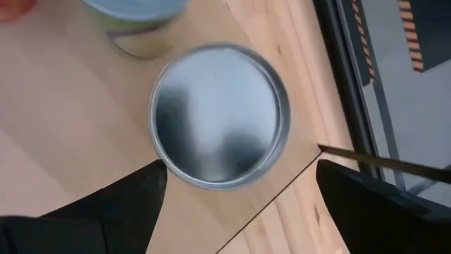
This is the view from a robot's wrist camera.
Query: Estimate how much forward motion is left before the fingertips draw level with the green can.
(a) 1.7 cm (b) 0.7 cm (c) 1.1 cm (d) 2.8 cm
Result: (d) 2.8 cm
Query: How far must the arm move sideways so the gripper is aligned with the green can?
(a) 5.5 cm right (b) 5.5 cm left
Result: (b) 5.5 cm left
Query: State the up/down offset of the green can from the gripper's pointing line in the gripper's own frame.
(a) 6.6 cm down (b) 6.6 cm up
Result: (b) 6.6 cm up
